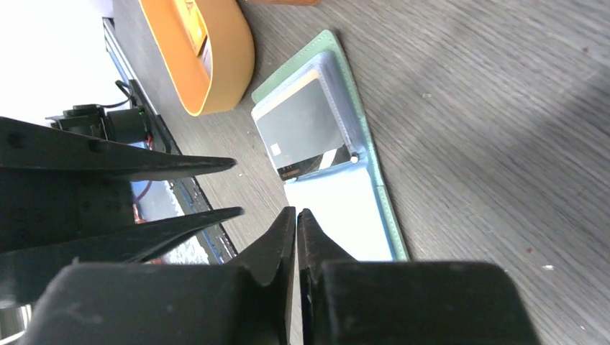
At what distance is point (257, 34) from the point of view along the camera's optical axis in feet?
0.833

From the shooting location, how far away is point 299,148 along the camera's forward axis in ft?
0.726

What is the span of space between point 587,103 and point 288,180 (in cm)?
18.4

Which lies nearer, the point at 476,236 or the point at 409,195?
the point at 476,236

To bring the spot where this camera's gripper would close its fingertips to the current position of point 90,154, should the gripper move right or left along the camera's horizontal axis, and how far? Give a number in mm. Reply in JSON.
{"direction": "left", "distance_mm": 104}

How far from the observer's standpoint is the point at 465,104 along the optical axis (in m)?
0.142

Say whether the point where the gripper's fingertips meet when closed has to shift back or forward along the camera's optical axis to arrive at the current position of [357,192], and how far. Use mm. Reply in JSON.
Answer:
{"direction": "forward", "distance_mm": 50}

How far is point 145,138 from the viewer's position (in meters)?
0.568

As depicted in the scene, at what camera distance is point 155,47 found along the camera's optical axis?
0.463 metres

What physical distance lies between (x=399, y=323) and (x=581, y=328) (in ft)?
0.504

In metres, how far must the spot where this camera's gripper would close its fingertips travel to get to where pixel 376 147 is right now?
0.072

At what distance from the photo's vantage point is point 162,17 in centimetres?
33.4

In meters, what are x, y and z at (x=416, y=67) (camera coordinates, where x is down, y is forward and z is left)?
(-0.055, 0.157, -0.058)

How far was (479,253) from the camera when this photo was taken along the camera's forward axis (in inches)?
6.09

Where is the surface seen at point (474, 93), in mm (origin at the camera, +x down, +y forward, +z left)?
(-37, 138, -78)

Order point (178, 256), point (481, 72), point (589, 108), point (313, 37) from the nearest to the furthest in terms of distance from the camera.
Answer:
point (589, 108) < point (481, 72) < point (313, 37) < point (178, 256)

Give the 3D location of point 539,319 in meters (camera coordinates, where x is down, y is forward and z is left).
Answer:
(0.065, 0.141, -0.109)

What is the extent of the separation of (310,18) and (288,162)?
0.332 feet

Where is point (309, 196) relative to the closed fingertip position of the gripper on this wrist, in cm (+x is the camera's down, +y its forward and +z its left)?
(-0.3, 9.0, -0.9)

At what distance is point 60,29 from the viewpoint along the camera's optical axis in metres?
0.656

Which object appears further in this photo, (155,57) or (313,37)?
(155,57)

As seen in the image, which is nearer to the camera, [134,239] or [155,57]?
[134,239]

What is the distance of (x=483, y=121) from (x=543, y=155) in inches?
1.06

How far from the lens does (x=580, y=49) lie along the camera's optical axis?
10.8 centimetres

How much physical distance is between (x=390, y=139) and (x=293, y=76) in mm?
77

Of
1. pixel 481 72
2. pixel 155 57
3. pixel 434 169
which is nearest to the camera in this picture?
pixel 481 72

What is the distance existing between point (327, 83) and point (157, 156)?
107mm
